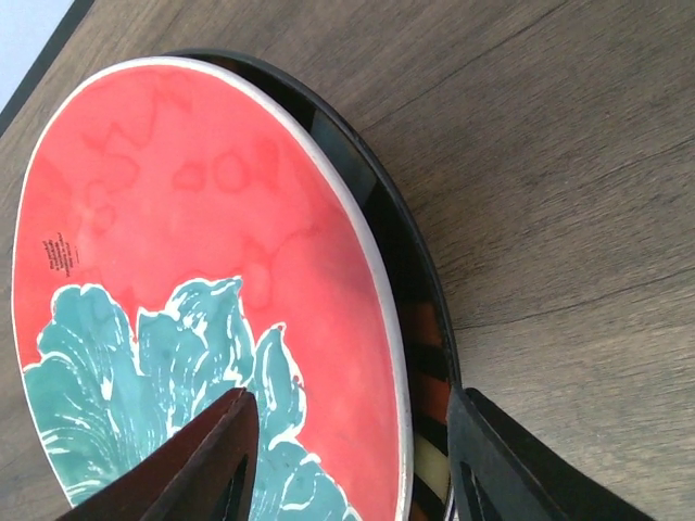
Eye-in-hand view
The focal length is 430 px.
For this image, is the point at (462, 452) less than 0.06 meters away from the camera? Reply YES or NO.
NO
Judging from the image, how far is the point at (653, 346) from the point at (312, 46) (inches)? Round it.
7
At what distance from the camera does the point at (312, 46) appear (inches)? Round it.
7
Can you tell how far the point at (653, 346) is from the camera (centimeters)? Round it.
14
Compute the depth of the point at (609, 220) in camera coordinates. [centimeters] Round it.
14
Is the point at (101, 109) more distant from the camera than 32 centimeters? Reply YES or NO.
NO
